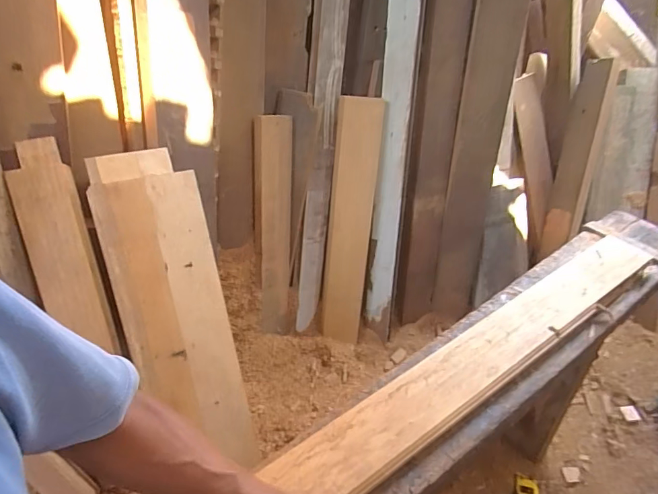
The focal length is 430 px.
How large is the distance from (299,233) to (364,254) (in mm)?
200

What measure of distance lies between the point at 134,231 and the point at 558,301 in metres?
0.824

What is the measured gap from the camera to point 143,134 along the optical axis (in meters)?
0.820

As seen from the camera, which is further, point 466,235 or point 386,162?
point 466,235

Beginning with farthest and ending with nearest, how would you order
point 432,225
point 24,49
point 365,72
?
point 432,225 → point 365,72 → point 24,49

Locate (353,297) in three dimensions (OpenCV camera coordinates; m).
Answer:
(0.071, 0.156, 1.307)

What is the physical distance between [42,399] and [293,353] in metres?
0.956

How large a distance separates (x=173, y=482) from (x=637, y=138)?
5.530 ft

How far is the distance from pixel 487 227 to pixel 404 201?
328 millimetres

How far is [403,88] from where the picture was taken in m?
1.132

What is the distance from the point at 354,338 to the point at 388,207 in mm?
422

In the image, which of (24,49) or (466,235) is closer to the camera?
(24,49)

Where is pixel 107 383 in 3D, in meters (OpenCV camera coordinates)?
(-0.181, 0.111, 0.337)

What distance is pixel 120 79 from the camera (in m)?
0.826

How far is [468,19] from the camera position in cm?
124.3

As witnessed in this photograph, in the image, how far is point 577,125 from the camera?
4.665 feet

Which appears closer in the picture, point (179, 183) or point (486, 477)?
point (179, 183)

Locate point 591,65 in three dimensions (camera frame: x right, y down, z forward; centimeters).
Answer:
(80.2, -55.6, 140.4)

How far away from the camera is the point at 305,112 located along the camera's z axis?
108.4cm

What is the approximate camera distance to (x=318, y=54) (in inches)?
42.27

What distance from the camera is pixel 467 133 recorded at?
48.84 inches

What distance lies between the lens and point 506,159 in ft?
4.490

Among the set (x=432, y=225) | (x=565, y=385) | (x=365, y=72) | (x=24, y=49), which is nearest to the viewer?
(x=24, y=49)
